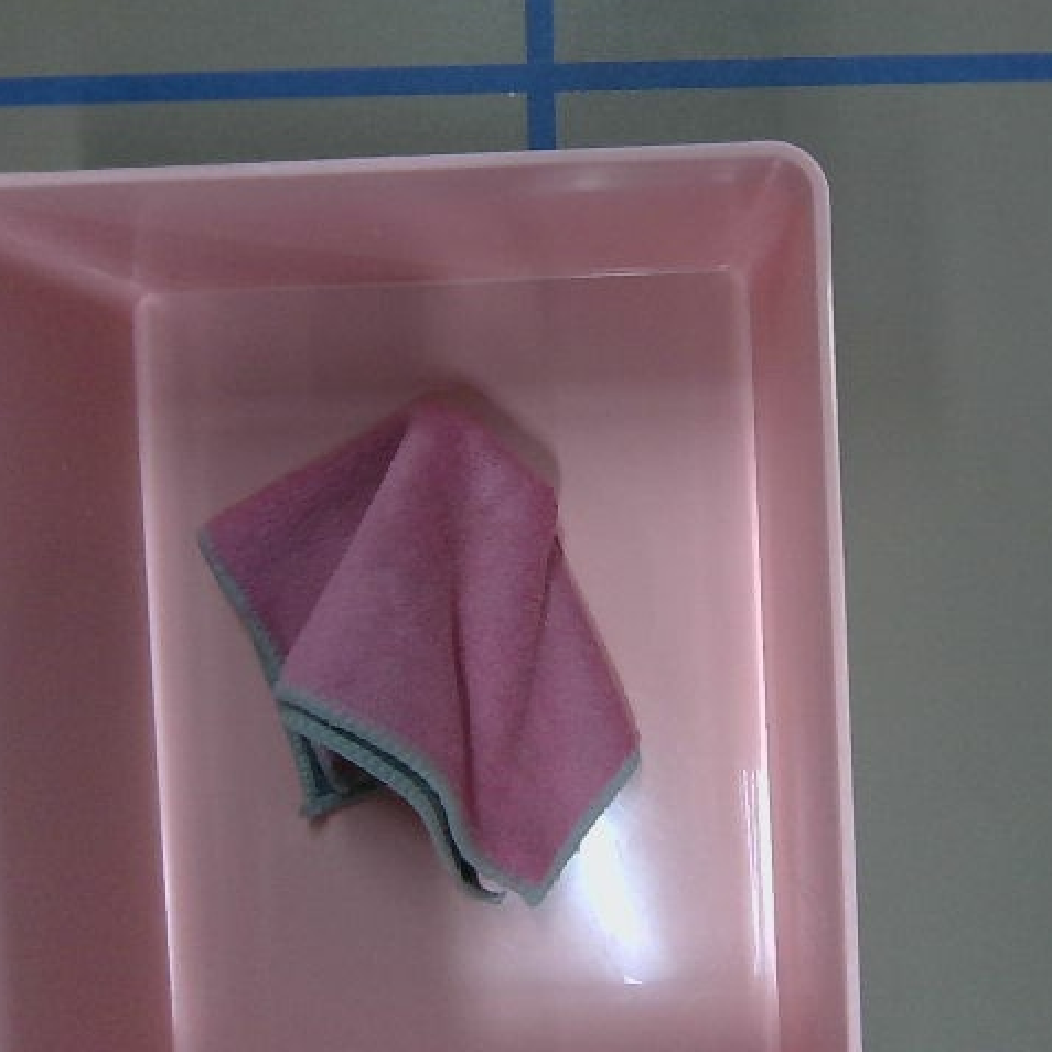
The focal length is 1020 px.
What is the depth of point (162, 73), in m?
0.368
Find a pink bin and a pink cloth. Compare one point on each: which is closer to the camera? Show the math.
Pink bin: at (177, 334), depth ≈ 36.8 cm
Pink cloth: at (398, 583), depth ≈ 32.2 cm
Comparison: 32.2 < 36.8
Closer to the camera: pink cloth
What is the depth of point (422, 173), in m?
0.272
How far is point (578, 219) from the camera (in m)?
0.312
